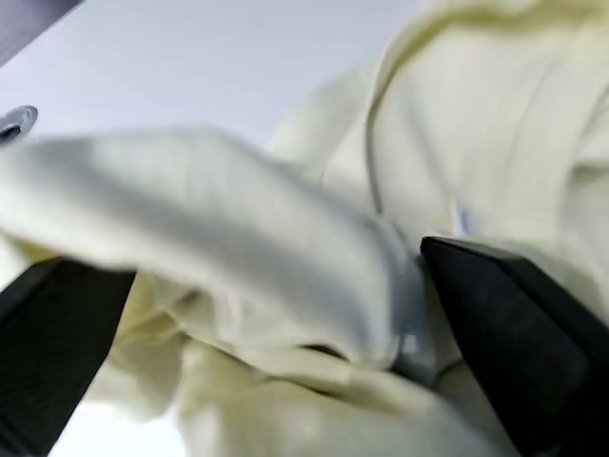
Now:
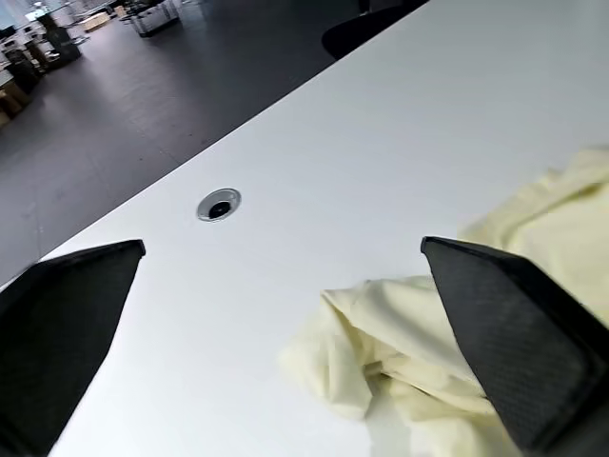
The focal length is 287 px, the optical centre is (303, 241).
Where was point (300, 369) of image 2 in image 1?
hidden
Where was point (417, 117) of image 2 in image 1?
out of view
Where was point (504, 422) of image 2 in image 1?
on the gripper
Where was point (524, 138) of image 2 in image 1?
out of view
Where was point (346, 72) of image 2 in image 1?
out of view
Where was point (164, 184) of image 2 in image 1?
out of view
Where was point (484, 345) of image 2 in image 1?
on the gripper
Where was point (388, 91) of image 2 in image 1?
out of view
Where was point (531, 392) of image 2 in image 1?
on the gripper
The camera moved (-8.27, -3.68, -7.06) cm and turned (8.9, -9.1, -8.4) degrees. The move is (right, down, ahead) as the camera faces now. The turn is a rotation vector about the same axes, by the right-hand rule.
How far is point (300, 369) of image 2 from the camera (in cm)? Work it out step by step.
In image 1: hidden, so can't triangulate
Estimated depth: about 22.0 cm
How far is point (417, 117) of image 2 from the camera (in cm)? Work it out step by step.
In image 1: out of view, so can't triangulate
Estimated depth: about 40.4 cm
